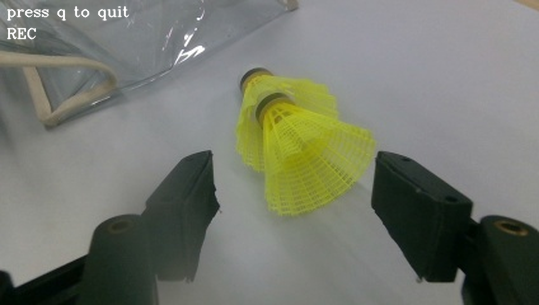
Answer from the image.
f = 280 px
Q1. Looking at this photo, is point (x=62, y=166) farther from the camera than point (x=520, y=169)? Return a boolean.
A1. true

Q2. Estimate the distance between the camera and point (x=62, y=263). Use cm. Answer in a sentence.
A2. The picture puts point (x=62, y=263) at a depth of 17.0 cm.

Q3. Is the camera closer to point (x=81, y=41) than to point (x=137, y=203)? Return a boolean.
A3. false

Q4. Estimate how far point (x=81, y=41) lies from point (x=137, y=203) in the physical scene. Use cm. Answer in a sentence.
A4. The vector from point (x=137, y=203) to point (x=81, y=41) has a length of 20.2 cm.

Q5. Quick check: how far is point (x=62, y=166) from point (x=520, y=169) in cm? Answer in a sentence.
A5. The straight-line distance between point (x=62, y=166) and point (x=520, y=169) is 31.0 cm.

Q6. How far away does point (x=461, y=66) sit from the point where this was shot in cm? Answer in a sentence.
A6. Point (x=461, y=66) is at a depth of 21.0 cm.

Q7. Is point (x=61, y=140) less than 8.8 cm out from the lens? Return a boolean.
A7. false

